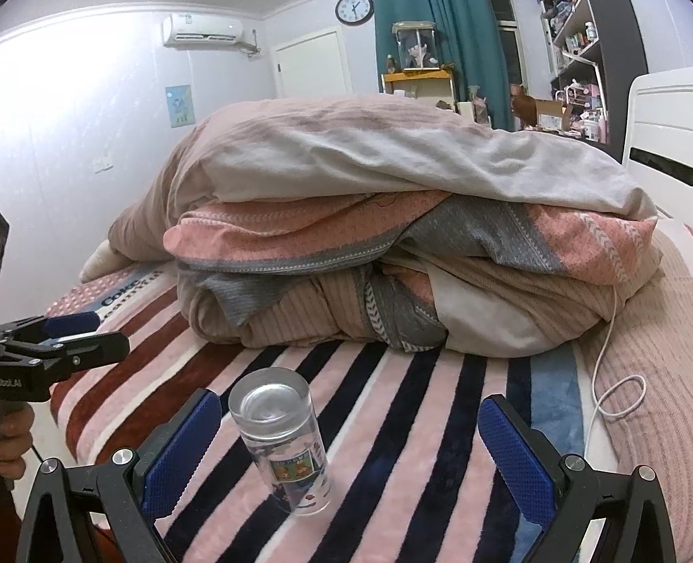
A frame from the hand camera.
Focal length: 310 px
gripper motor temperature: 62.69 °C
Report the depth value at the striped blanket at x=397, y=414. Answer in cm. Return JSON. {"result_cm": 31.4}
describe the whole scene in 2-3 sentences It's a bedroom with a bed covered in a striped sheet and a big heap of folded bedding in pink, grey and beige. A clear container with a silvery lid stands on the bed between the open gripper jaws, and part of another gripper and a hand show at the left edge. Behind the bed are a wall air conditioner, a round clock, a teal curtain and a cluttered shelf.
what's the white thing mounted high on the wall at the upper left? An air conditioner
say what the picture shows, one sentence A gripper's open jaws are in front of a clear cylindrical container standing on a striped bed cover, with a pile of folded bedding behind it.
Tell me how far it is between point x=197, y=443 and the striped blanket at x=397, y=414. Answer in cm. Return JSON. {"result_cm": 26.8}
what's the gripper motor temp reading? 62.69 °C
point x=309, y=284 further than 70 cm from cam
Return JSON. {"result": false}
